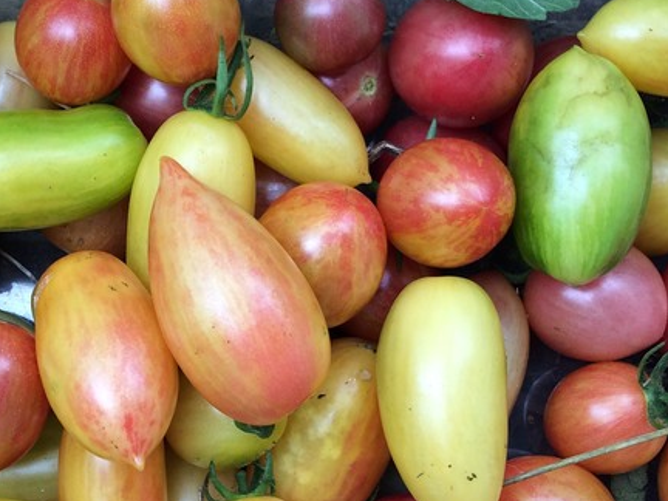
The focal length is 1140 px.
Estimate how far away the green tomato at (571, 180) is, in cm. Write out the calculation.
Edges: (575, 46), (575, 287)
Actual size ≈ 5.3 cm
Size in the image = 287 - 46 = 241 px
Distance = focal length · actual size / size in the image = 1140 · 5.3 / 241 = 25.1 cm
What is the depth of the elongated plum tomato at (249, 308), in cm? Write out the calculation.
Edges: (160, 167), (325, 379)
Actual size ≈ 5.2 cm
Size in the image = √((325 - 160)² + (379 - 167)²) = 269 px
Distance = focal length · actual size / size in the image = 1140 · 5.2 / 269 = 22.0 cm
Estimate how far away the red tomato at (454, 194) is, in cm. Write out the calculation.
Edges: (376, 201), (516, 200)
Actual size ≈ 3.1 cm
Size in the image = √((516 - 376)² + (201 - 200)²) = 140 px
Distance = focal length · actual size / size in the image = 1140 · 3.1 / 140 = 25.2 cm
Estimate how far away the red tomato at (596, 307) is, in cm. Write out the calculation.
Edges: (522, 301), (667, 301)
Actual size ≈ 3.4 cm
Size in the image = 667 - 522 = 145 px
Distance = focal length · actual size / size in the image = 1140 · 3.4 / 145 = 26.7 cm
